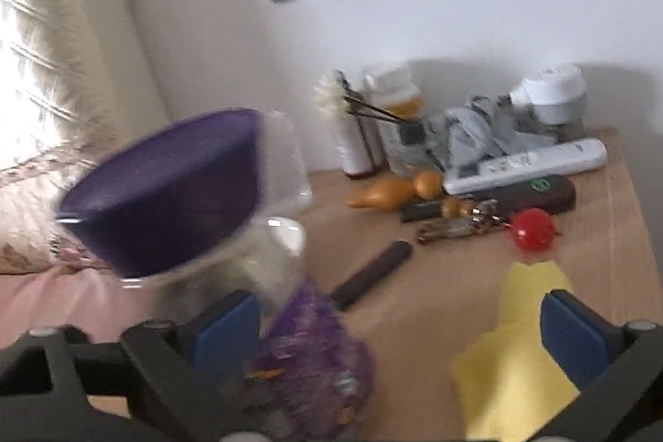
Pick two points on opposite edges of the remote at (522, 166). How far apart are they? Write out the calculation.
Actual size ≈ 14.2 cm
Edge pixels: (445, 182), (606, 150)
Size in the image = √((606 − 445)² + (182 − 150)²) = 164 px
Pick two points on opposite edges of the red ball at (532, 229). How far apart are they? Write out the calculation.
Actual size ≈ 3.0 cm
Edge pixels: (511, 234), (554, 226)
Size in the image = √((554 − 511)² + (234 − 226)²) = 44 px
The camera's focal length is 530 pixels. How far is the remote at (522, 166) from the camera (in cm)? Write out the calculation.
Depth = focal length × actual size ÷ size in the image = 530 × 14.2 ÷ 164 = 45.9 cm
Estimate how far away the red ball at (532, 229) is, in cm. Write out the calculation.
Depth = focal length × actual size ÷ size in the image = 530 × 3.0 ÷ 44 = 36.1 cm
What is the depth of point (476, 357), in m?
0.25
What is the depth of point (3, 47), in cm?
46.9
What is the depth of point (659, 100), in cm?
47.0
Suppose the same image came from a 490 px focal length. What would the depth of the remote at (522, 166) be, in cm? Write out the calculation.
Depth = focal length × actual size ÷ size in the image = 490 × 14.2 ÷ 164 = 42.4 cm
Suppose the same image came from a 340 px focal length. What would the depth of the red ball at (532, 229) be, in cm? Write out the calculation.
Depth = focal length × actual size ÷ size in the image = 340 × 3.0 ÷ 44 = 23.2 cm
